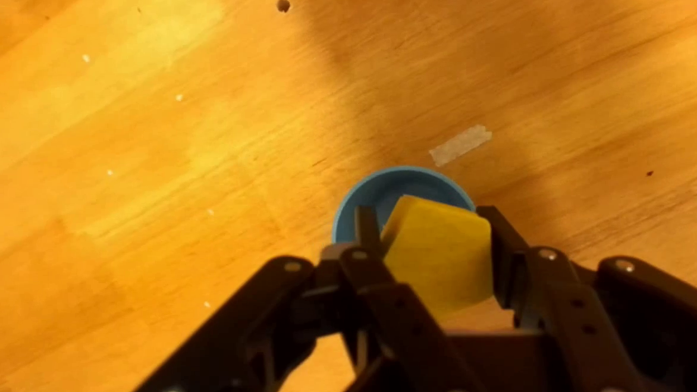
What's farther from the viewpoint: the chunky bright yellow block near (441, 253) or the spot at pixel (256, 139)?

The spot at pixel (256, 139) is further.

depth of the spot at pixel (141, 194)
(Unit: inches)

13.9in.

If I'm looking through this camera, how far away is the spot at pixel (152, 254) (inches)?

The spot at pixel (152, 254) sits about 14.0in away.

The spot at pixel (216, 107) or the spot at pixel (599, 18), which one's closer?

The spot at pixel (599, 18), by the look of it.

Not the pixel distance, the real one: how far is the chunky bright yellow block near (441, 253) from the spot at pixel (256, 139) (inches)?

Just about 8.4in.

Based on this photo, what's the distance between the spot at pixel (189, 242) and the spot at pixel (152, 254) (inches)?

About 1.4in apart.

What's the distance from my viewpoint to the spot at pixel (147, 307) (inches)?

The depth is 14.2in.

